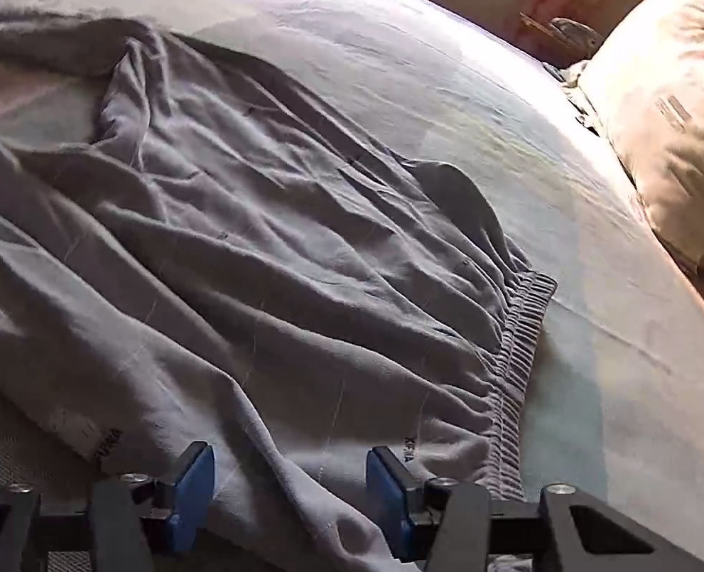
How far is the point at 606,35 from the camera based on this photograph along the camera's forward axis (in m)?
2.078

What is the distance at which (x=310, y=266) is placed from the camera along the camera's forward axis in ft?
0.861

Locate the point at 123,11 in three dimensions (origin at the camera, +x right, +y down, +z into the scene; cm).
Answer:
(-22.6, -29.3, 46.1)

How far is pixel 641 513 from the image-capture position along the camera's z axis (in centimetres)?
24.9

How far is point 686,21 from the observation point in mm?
724

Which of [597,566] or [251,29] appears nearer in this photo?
[597,566]

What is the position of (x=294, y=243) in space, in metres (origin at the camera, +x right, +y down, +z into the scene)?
(-0.030, -0.022, 0.276)

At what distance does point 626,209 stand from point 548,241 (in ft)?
0.909

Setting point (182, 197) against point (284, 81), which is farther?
point (284, 81)

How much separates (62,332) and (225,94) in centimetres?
25.7

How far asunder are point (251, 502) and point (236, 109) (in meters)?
0.287

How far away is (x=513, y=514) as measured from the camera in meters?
0.085

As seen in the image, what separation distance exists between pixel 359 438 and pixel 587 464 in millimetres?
144

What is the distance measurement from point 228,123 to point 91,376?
0.738 feet

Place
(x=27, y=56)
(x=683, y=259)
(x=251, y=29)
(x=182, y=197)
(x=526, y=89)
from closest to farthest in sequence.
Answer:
(x=182, y=197), (x=27, y=56), (x=251, y=29), (x=683, y=259), (x=526, y=89)

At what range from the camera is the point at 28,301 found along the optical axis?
16.9 centimetres

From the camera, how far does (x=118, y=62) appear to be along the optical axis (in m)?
0.344

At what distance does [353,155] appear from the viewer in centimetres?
38.5

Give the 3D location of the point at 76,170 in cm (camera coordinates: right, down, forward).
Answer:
(-13.5, -6.1, 23.5)

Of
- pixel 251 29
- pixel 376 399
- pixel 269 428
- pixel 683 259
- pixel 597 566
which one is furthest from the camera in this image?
pixel 683 259

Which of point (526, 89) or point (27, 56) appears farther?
point (526, 89)

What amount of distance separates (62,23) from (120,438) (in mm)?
338

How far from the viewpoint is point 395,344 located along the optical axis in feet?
0.781
